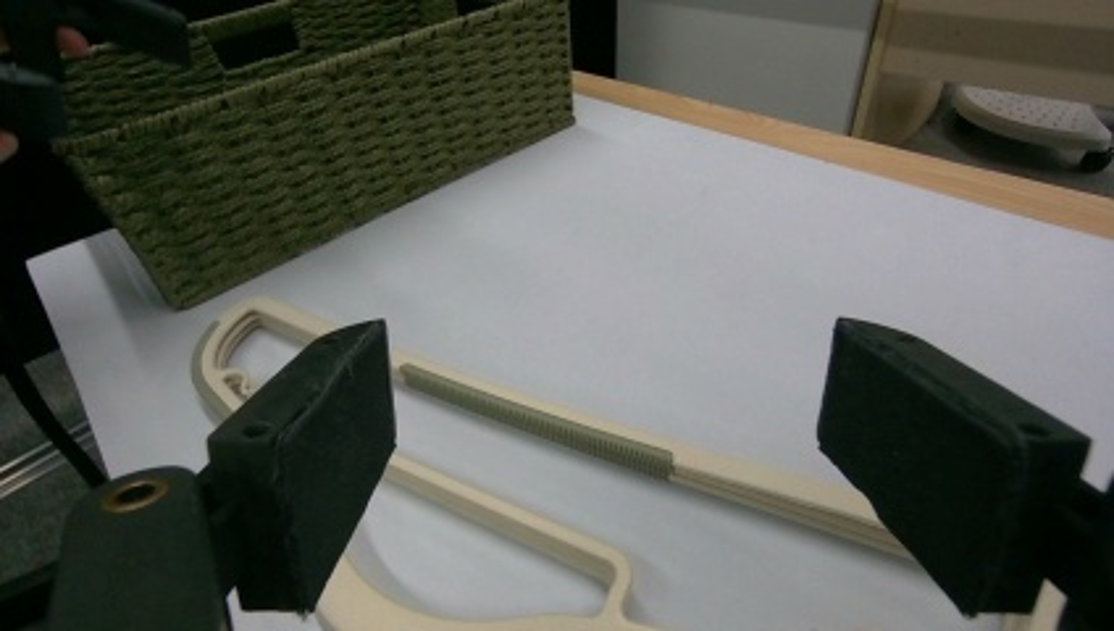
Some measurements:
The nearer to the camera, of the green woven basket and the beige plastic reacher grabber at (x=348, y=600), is the beige plastic reacher grabber.
